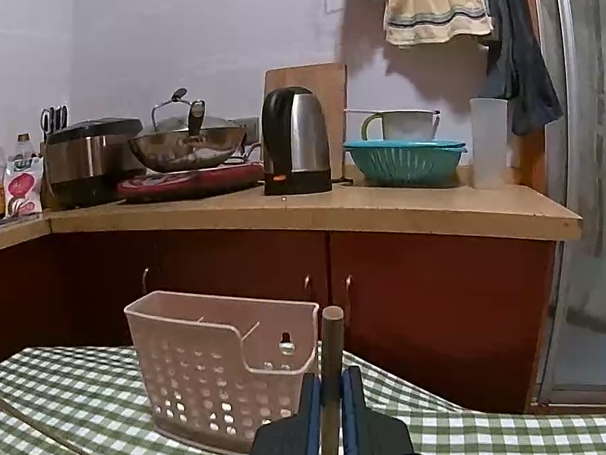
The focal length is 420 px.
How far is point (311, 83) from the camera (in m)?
1.138
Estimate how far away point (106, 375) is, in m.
0.533
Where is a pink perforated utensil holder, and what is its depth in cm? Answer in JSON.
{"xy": [223, 367], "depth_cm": 35.3}
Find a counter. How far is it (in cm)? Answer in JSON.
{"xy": [327, 216], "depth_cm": 67.1}
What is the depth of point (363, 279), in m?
0.704
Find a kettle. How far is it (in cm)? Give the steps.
Location: (296, 140)
Endpoints: (261, 142), (327, 138)
Apparent size = sqrt((327 - 261)^2 + (142 - 138)^2) = 66 px
True size: about 13.9 cm
Depth = focal length * true size / apparent size = 420 * 13.9 / 66 = 88.5 cm
